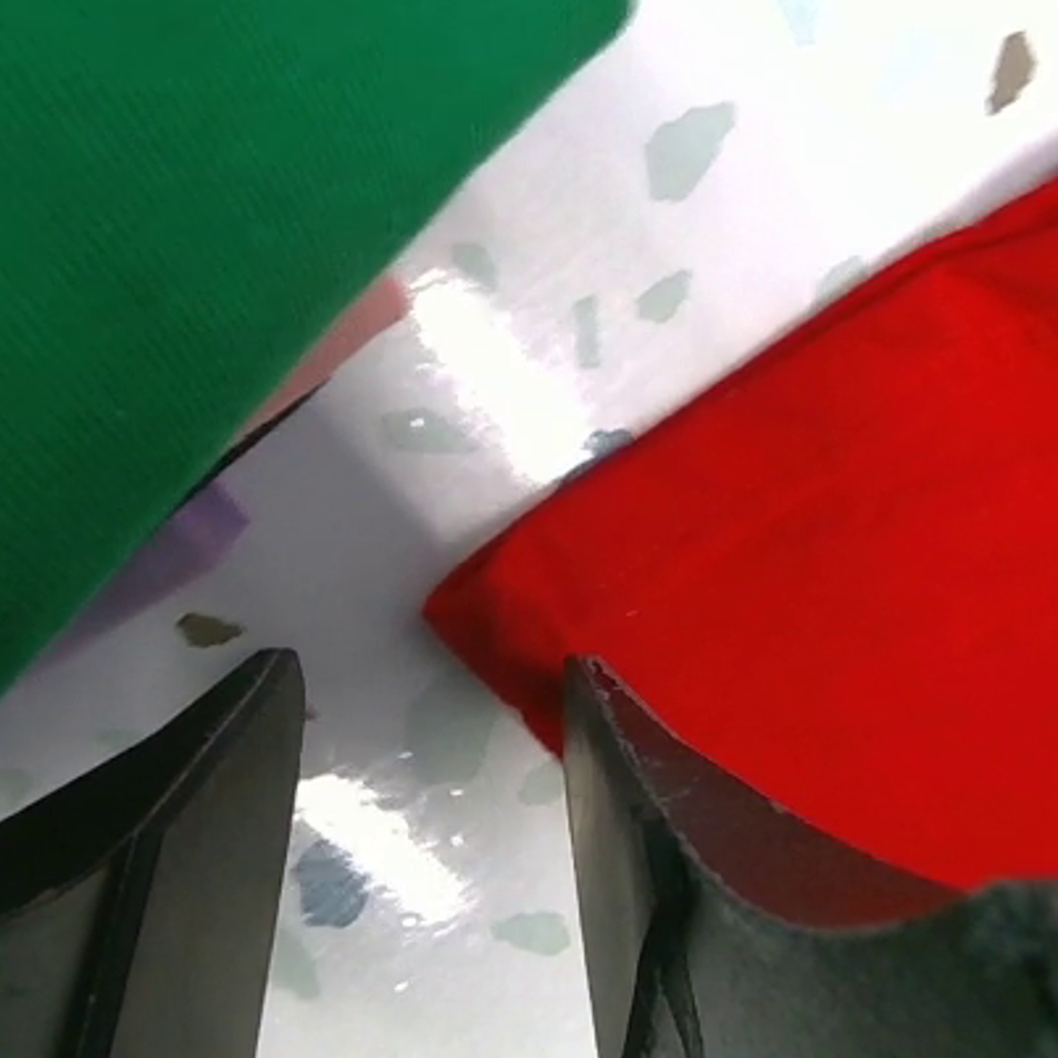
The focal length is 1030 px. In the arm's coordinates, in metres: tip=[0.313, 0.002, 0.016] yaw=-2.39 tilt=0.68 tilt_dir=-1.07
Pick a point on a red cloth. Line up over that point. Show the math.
Red cloth: at (956, 572)
Going straight down, the gripper lands at: (420, 661)
Error right in the picture ≈ 0.089 m
Error up in the picture ≈ 0.011 m
Picture right, in the arm's axes = (cos(yaw), sin(yaw)) = (cos(-2.39), sin(-2.39)) = (-0.731, -0.683)
Picture up, in the arm's axes = (-sin(yaw), cos(yaw)) = (0.683, -0.731)
Move = error right × picture right + error up × picture up = 0.089 × (-0.731, -0.683) + 0.011 × (0.683, -0.731) = (-0.058, -0.069) m
Goal = tip + move = (0.313, 0.002) + (-0.058, -0.069) = (0.255, -0.067) m
Length of the move = √((-0.058)² + (-0.069)²) = 0.090 m
Lined up before the move (within 0.02 m)? 0.090 ≥ 0.02, so no
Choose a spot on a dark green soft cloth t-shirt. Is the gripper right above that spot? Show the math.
Dark green soft cloth t-shirt: at (14, 159)
Going straight down, the gripper lands at: (420, 661)
Error right in the picture ≈ -0.035 m
Error up in the picture ≈ 0.059 m
Picture right, in the arm's axes = (cos(yaw), sin(yaw)) = (cos(-2.39), sin(-2.39)) = (-0.731, -0.683)
Picture up, in the arm's axes = (-sin(yaw), cos(yaw)) = (0.683, -0.731)
Move = error right × picture right + error up × picture up = -0.035 × (-0.731, -0.683) + 0.059 × (0.683, -0.731) = (0.066, -0.019) m
Goal = tip + move = (0.313, 0.002) + (0.066, -0.019) = (0.379, -0.017) m
Length of the move = √(0.066² + (-0.019)²) = 0.069 m
Lined up (within 0.02 m)? 0.069 ≥ 0.02, so no
